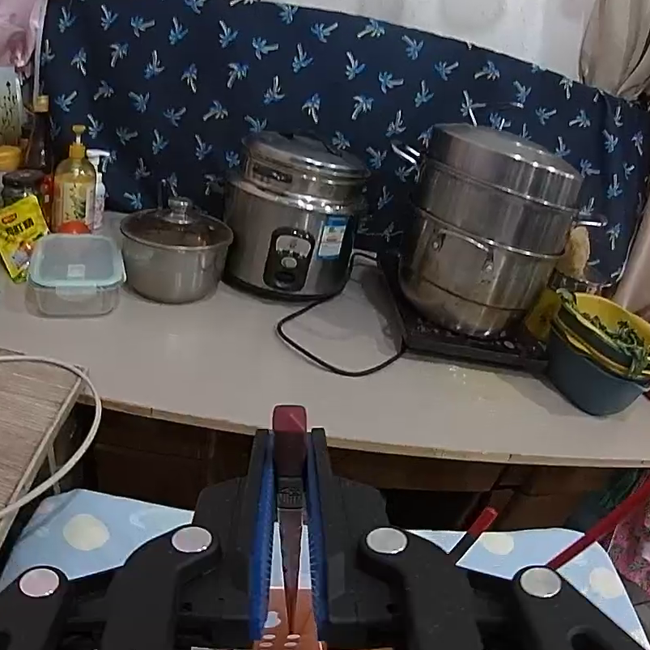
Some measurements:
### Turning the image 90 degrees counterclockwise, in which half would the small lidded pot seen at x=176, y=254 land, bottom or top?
bottom

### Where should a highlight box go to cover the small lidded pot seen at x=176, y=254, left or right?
left

